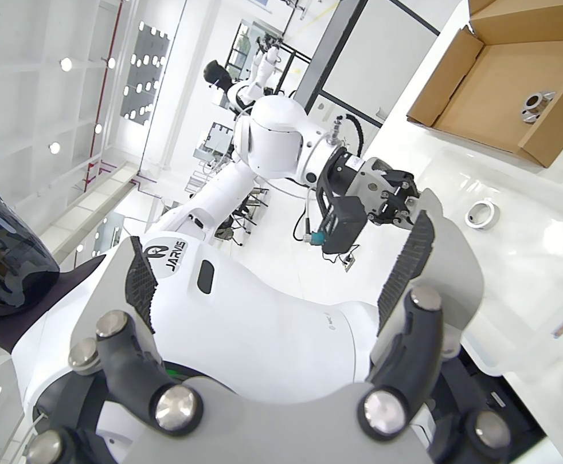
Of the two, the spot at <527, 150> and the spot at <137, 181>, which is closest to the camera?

spot at <527, 150>

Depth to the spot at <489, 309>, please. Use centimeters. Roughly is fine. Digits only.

39

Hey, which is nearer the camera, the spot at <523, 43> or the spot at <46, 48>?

spot at <523, 43>

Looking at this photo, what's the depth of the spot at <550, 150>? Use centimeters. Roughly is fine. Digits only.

36

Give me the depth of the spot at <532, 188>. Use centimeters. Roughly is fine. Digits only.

38

